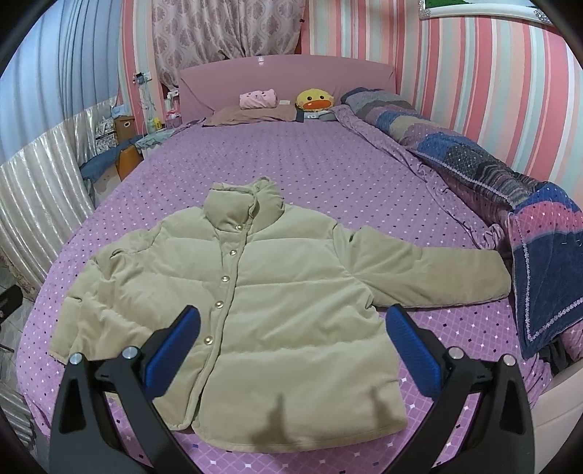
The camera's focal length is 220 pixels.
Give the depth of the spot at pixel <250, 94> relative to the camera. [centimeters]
Maybe 150.2 cm.

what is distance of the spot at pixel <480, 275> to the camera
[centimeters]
The depth is 38.7 cm.

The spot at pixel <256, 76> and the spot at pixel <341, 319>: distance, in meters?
Close to 1.926 m.

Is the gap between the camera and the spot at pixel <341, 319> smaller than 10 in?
no

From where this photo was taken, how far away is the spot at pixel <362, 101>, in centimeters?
Looks like 135.2 cm.

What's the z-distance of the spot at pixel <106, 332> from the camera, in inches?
Somewhere near 10.3 in.

